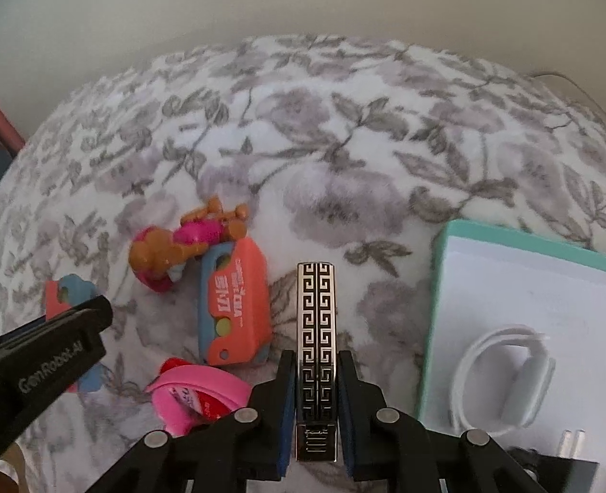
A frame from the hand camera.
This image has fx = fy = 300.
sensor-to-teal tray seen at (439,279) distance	12.9 cm
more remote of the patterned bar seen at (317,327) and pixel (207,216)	pixel (207,216)
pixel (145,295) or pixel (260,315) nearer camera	pixel (260,315)
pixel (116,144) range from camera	29.5 cm
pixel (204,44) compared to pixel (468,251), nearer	pixel (468,251)
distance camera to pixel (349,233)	18.3 cm
